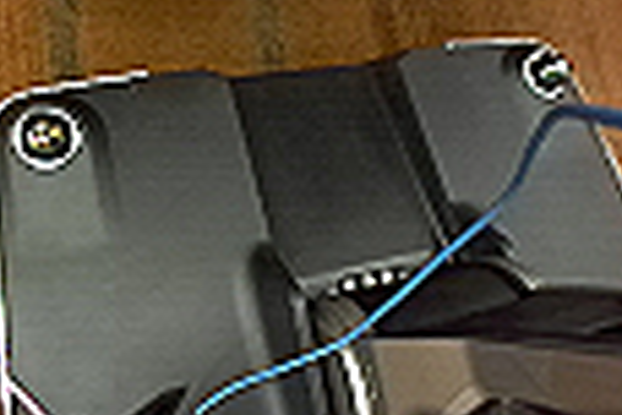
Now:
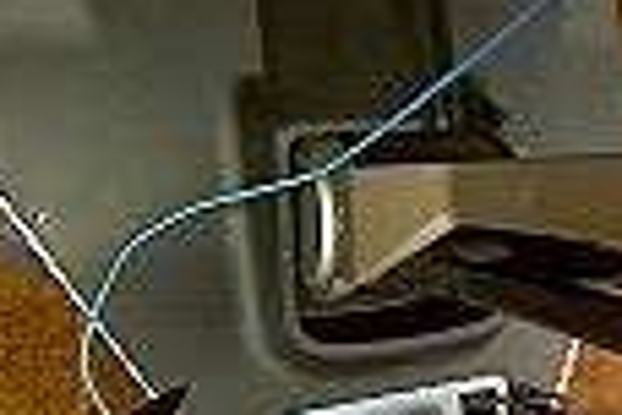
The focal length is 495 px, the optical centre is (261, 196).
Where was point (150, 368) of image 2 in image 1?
hidden
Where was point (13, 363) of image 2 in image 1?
out of view
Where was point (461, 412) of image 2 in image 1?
out of view
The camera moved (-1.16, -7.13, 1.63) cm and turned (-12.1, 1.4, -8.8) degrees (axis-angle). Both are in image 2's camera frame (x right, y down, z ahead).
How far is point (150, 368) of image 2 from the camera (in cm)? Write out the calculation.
In image 1: hidden, so can't triangulate
Estimated depth ≈ 37.6 cm
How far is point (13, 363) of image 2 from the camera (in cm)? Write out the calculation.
In image 1: out of view, so can't triangulate
Estimated depth ≈ 64.6 cm
